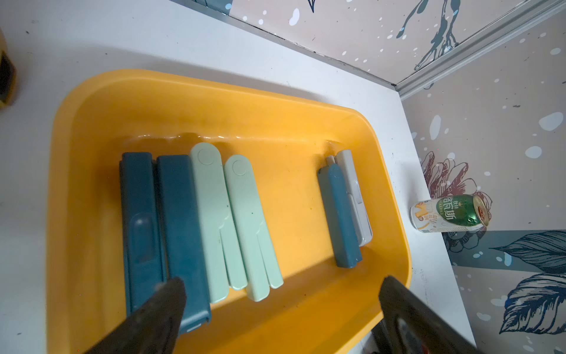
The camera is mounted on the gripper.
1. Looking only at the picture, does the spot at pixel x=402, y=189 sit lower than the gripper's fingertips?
No.
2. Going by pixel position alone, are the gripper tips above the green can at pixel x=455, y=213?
No.
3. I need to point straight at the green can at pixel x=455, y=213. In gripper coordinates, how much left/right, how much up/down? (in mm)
Move 329 mm to the right and 146 mm down.
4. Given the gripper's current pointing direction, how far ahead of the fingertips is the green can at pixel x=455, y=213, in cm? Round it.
Close to 24 cm.
